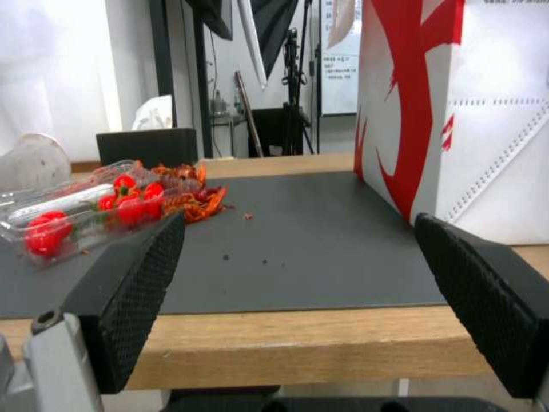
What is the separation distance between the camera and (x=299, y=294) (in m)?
0.21

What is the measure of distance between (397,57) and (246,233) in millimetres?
214

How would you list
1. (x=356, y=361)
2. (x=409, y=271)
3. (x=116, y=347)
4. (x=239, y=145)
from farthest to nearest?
(x=239, y=145) > (x=409, y=271) > (x=356, y=361) > (x=116, y=347)

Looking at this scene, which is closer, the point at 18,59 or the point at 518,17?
the point at 518,17

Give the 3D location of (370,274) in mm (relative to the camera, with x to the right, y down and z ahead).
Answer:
(79, 40, 230)

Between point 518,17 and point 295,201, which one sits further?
point 295,201

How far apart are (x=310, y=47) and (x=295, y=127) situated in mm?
604

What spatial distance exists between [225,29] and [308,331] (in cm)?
145.8

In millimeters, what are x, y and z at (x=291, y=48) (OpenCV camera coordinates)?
(122, -924, 2127)

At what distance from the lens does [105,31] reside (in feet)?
2.45

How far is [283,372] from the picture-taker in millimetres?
171

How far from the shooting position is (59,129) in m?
0.77

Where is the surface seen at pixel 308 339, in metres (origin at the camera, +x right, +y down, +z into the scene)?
(0.020, 0.060, 0.171)

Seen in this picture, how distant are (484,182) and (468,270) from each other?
0.569 feet

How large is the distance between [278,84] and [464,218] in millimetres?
2664

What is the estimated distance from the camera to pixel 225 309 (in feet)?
0.65

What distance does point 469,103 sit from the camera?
0.21 m

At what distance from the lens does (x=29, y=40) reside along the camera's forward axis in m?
0.76

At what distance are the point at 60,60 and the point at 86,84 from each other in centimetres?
7.6

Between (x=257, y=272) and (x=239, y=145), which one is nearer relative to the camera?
(x=257, y=272)

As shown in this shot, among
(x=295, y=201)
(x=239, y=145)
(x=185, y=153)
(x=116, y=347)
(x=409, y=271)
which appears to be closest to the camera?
(x=116, y=347)

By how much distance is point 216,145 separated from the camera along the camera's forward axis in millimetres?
1816

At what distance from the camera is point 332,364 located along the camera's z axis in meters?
0.17
